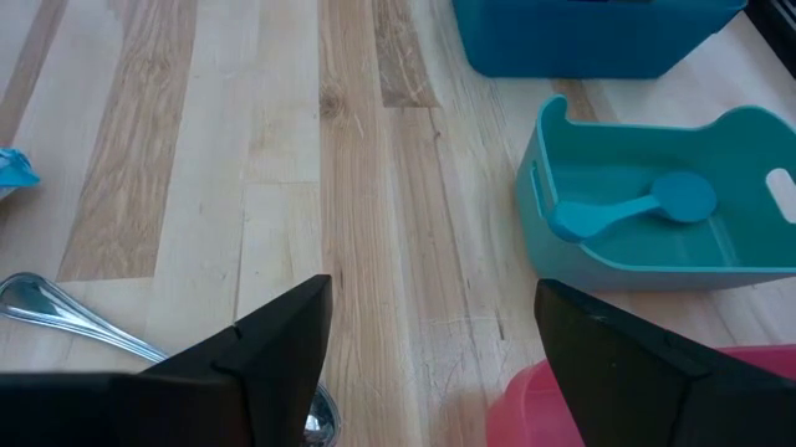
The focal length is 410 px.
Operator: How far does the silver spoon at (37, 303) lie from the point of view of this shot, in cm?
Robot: 19.5 centimeters
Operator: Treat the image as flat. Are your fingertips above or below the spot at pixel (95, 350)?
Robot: above
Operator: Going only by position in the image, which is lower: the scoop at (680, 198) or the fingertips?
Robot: the fingertips
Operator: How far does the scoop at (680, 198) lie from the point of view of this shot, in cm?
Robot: 25.6 centimeters
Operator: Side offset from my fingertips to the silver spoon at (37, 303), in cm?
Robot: left by 18.6 centimeters
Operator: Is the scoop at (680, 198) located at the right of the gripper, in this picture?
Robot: yep
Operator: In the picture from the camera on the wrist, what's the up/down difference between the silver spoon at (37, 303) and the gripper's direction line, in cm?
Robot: down by 4.9 centimeters
